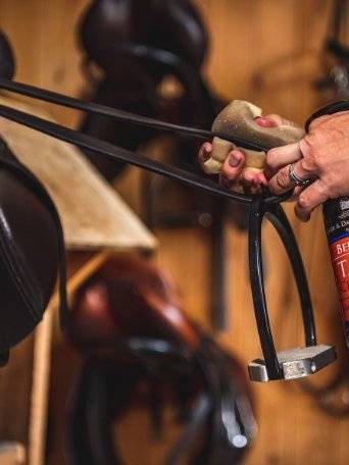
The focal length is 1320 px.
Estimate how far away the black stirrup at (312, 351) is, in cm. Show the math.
Edge pixels: (279, 204), (279, 380)
Physical span ≈ 15.0 cm
Span in the image = 380 - 204 = 176 px
Depth = focal length · physical span / span in the image = 1320 · 15.0 / 176 = 112.5 cm
